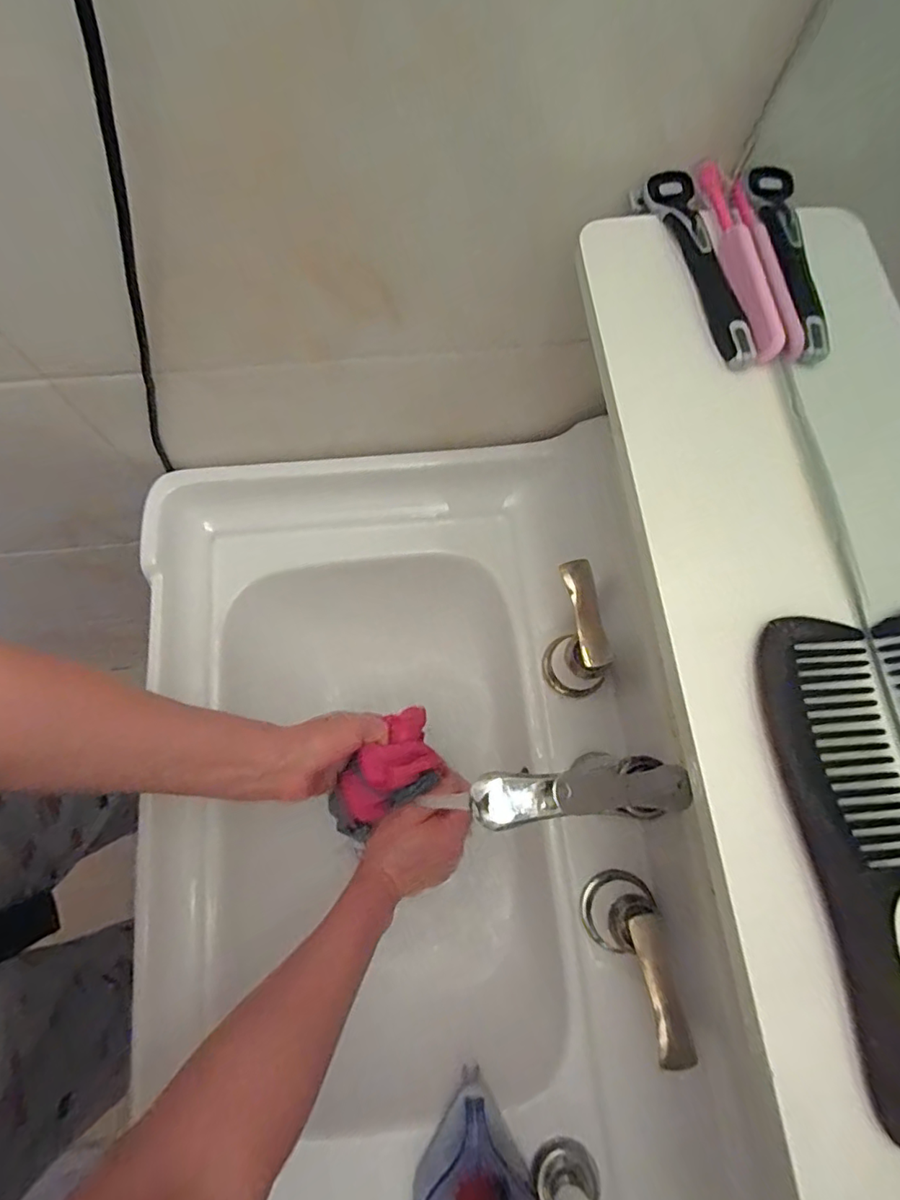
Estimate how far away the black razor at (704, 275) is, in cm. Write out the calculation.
Edges: (656, 173), (731, 370)
True span across the view ≈ 11.9 cm
Apparent span = √((731 - 656)² + (370 - 173)²) = 211 px
Focal length ≈ 550 px
Distance from the camera = focal length × true span / apparent span = 550 × 11.9 / 211 = 31.0 cm
